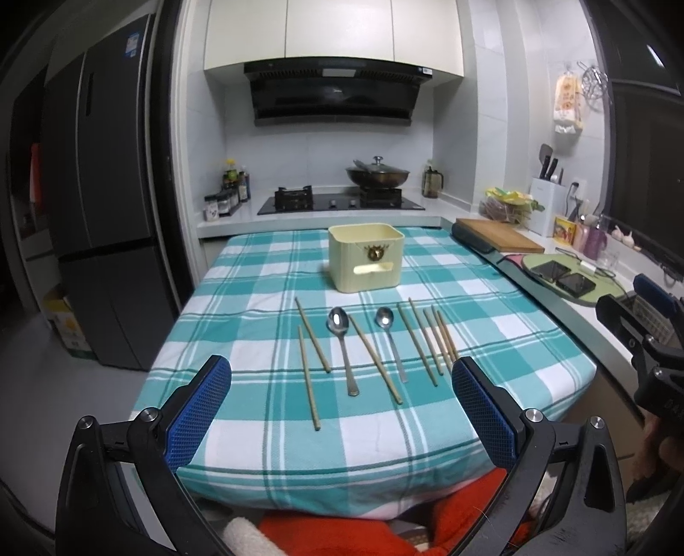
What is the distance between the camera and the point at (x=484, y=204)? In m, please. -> 1.106 meters
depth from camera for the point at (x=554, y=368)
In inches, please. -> 14.1 inches
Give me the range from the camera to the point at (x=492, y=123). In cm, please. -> 95.8 centimeters
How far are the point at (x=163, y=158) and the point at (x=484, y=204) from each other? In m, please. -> 1.406 meters
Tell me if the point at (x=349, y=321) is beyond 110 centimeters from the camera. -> no
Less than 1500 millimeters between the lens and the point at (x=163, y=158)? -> yes
